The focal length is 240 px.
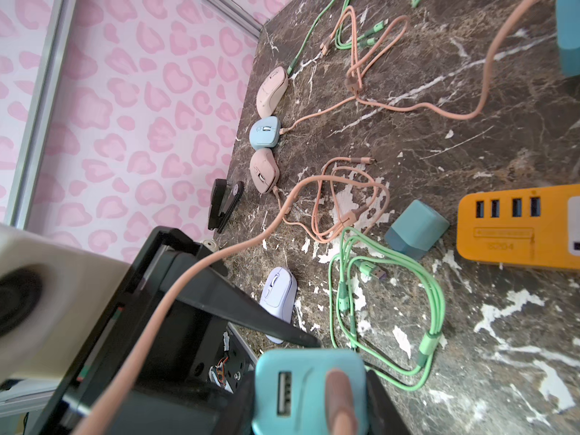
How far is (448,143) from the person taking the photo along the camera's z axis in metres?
0.233

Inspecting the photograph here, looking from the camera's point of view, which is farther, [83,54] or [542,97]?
[83,54]

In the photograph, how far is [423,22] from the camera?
0.918 ft

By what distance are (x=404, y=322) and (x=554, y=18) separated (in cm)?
27.4

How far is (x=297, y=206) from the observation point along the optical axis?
419mm

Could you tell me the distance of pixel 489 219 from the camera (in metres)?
0.171

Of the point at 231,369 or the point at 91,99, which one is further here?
the point at 91,99

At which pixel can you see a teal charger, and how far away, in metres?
[307, 373], 0.084 metres

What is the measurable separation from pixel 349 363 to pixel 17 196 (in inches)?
29.17

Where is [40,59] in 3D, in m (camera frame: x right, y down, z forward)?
(-0.515, -0.306, 0.543)

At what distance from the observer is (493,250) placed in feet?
0.543

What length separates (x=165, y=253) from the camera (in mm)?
132

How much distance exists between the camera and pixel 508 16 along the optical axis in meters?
0.209

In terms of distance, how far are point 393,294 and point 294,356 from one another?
0.660 ft

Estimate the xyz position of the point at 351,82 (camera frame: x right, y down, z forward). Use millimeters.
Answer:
(93, -188, 359)

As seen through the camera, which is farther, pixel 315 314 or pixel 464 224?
pixel 315 314

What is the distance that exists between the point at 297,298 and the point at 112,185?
1.870 ft

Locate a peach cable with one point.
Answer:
(194, 271)

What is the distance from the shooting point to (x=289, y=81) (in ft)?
1.700
